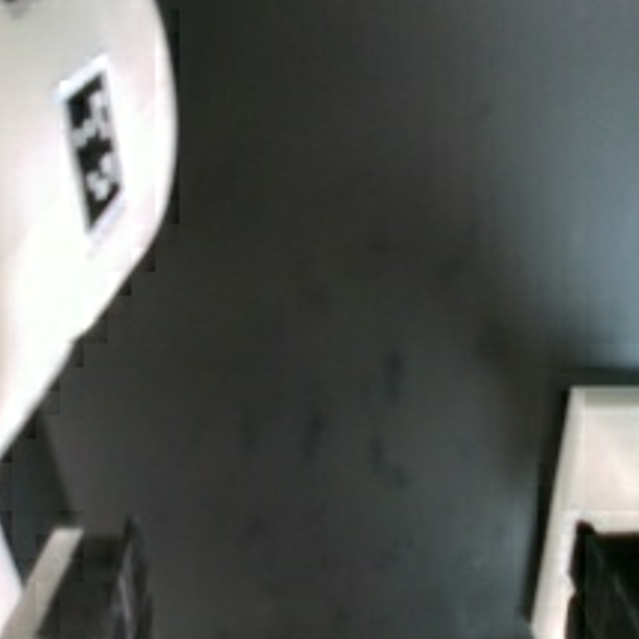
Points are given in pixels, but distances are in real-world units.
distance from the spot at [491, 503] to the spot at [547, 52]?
12.1 centimeters
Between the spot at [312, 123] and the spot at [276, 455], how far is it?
8.9 centimeters
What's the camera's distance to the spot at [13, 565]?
22.8 centimeters
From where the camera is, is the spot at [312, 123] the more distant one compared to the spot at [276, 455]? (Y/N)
N
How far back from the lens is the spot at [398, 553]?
23.8 centimeters
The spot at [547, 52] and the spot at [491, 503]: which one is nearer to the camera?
The spot at [547, 52]
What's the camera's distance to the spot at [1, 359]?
9.8 centimeters
